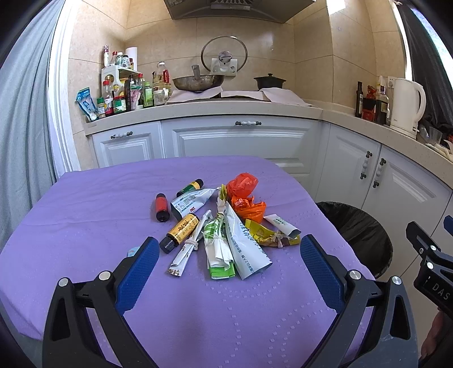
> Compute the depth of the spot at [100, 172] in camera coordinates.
About 450mm.
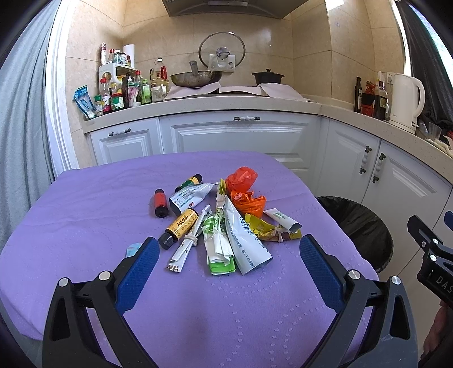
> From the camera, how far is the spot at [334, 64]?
About 659mm.
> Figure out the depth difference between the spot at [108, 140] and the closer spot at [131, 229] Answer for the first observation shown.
About 413mm.
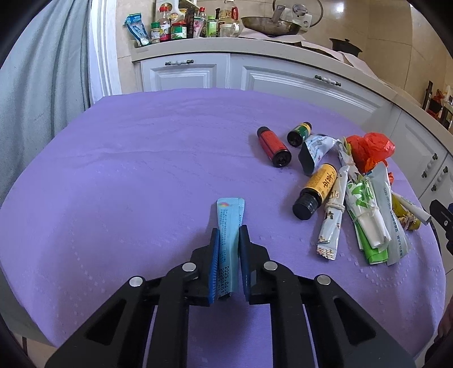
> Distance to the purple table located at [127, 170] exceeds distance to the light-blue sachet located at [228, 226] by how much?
About 52mm.
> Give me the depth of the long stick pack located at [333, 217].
About 133mm.
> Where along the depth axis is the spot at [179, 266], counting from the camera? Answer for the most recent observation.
About 77mm.
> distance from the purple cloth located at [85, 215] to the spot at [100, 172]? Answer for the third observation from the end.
About 235mm.
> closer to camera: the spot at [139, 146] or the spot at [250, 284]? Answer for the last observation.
The spot at [250, 284].
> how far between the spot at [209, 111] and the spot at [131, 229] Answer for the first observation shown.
About 595mm.
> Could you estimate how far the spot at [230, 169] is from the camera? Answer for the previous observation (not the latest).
About 423mm.
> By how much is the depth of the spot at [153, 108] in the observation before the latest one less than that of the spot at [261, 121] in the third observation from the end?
112mm.
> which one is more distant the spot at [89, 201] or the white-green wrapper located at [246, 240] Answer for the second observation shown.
The spot at [89, 201].
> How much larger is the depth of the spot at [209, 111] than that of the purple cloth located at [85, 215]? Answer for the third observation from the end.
About 412mm.
